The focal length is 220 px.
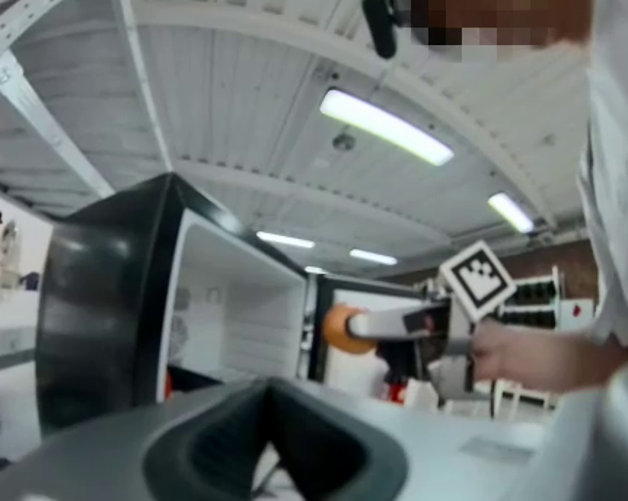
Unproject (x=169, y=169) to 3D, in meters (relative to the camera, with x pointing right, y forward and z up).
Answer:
(-0.791, 1.044, 0.484)

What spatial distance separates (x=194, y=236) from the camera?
0.203 metres

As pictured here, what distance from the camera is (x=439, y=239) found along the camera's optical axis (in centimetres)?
422.7

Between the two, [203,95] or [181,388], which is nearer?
[181,388]

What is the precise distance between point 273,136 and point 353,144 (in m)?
0.941

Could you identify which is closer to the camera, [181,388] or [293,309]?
[181,388]

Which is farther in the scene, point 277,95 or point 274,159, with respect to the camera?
point 274,159

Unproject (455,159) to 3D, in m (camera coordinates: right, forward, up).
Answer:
(1.645, 2.354, 1.049)

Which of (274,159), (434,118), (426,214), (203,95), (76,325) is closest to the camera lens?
(76,325)

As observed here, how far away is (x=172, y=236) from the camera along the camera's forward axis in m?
0.141

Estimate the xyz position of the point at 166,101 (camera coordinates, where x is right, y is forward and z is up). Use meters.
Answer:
(-1.309, 1.597, 1.484)

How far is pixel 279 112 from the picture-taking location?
1.921 m

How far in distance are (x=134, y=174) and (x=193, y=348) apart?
1.255 m

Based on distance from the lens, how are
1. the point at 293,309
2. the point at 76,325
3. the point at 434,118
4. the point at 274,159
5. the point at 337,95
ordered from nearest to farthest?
the point at 76,325 → the point at 293,309 → the point at 337,95 → the point at 434,118 → the point at 274,159

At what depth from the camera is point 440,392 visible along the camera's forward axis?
0.198 metres

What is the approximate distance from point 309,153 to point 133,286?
265.9 centimetres

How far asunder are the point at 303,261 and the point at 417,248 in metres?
2.553

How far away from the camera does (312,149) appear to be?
2.439 meters

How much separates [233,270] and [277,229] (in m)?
4.039

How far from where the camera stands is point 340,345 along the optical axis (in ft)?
0.754

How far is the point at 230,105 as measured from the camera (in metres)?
1.789

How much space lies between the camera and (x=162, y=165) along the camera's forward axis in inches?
38.89

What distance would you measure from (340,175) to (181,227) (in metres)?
2.962
